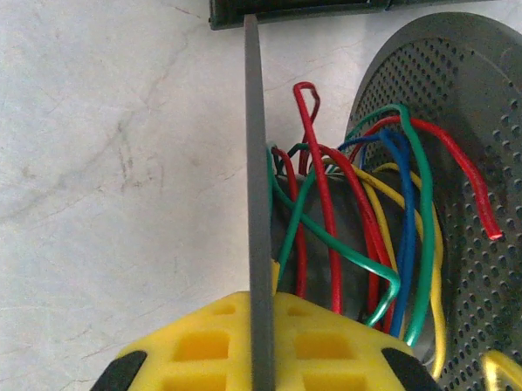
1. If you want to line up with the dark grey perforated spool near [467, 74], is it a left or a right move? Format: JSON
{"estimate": "right"}
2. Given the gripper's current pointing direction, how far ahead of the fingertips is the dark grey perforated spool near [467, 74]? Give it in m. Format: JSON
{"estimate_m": 0.057}
